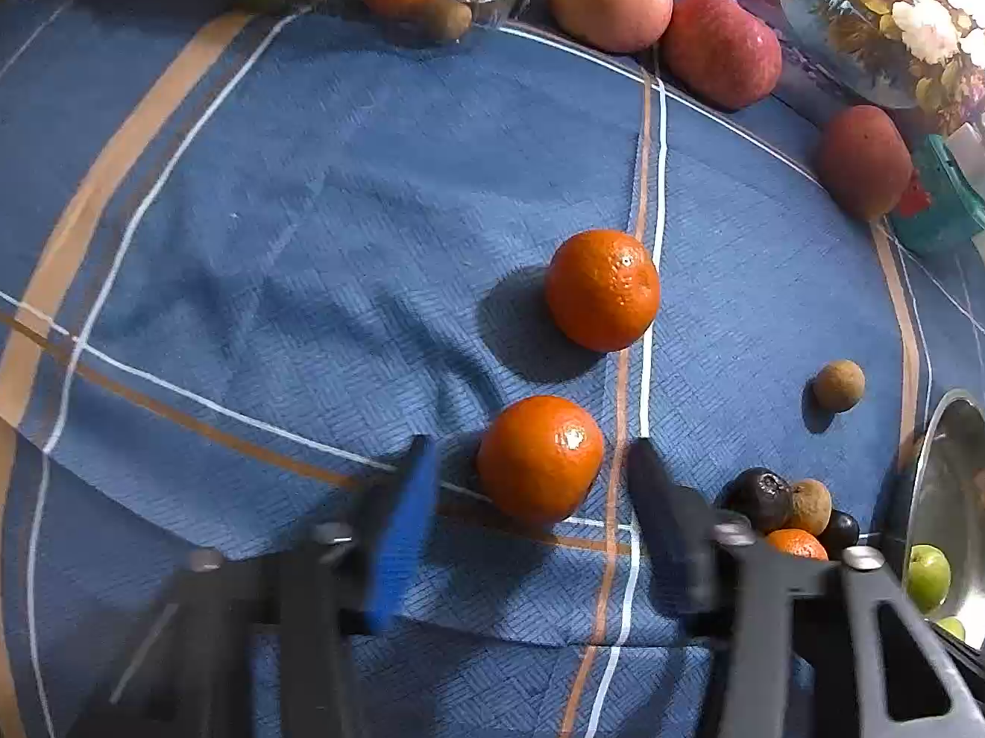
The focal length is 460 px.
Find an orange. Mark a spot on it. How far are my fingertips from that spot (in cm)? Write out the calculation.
Where the fingertips would meet: at (525, 442), depth: about 13.1 cm
Orange: at (603, 279), depth: about 13.2 cm
Ahead = object depth - fingertip depth = 13.2 - 13.1 = 0.1 cm
Right of the fingertips: about 2.3 cm
Down from the fingertips: about -4.8 cm
Straight-line distance = sqrt(ahead^2 + right^2 + down^2) = sqrt(0.1^2 + 2.3^2 + (-4.8)^2) = 5.3 cm
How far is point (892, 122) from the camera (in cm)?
21.7
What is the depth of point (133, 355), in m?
0.10
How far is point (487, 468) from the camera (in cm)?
11.4
